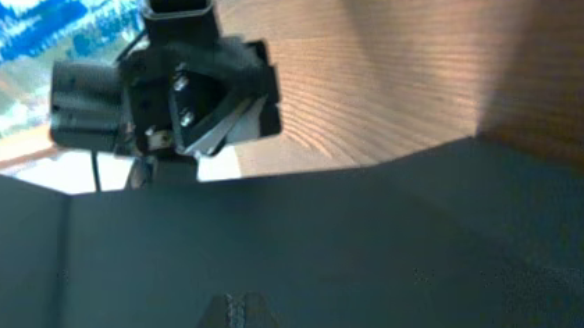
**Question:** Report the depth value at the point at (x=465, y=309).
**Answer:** 17 centimetres.

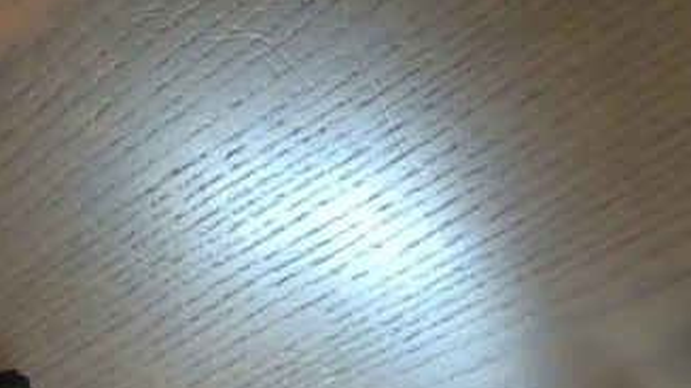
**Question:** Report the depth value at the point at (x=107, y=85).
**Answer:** 16 centimetres.

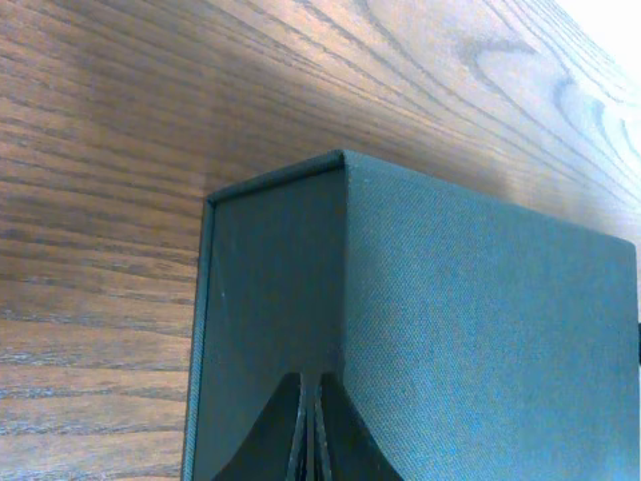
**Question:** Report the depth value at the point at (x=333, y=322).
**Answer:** 11 centimetres.

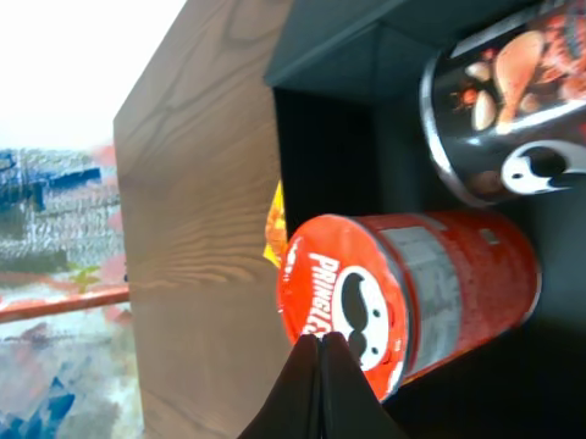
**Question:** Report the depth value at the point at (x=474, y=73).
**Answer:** 13 centimetres.

